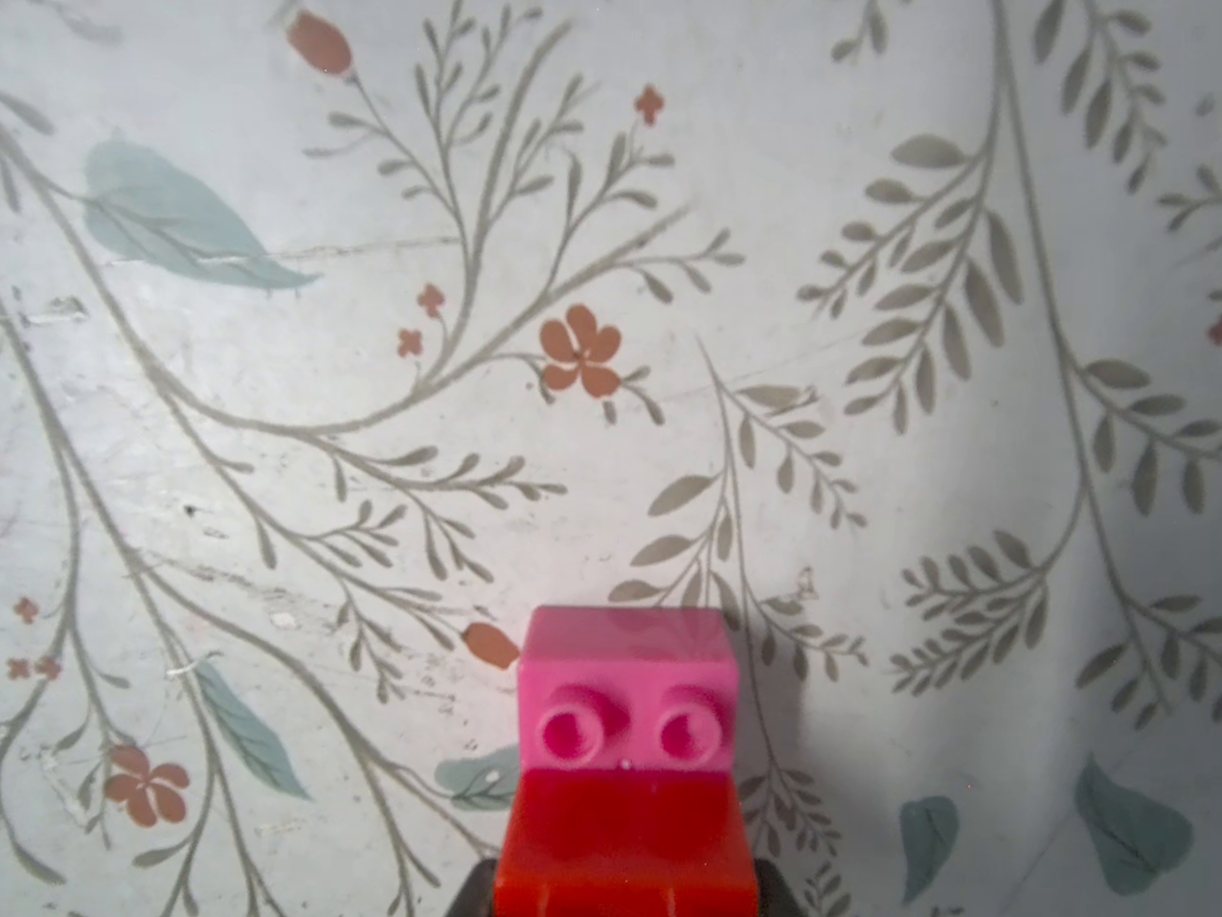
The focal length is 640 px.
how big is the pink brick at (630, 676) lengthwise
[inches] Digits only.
1.3
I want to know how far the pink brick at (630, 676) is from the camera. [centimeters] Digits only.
9.4
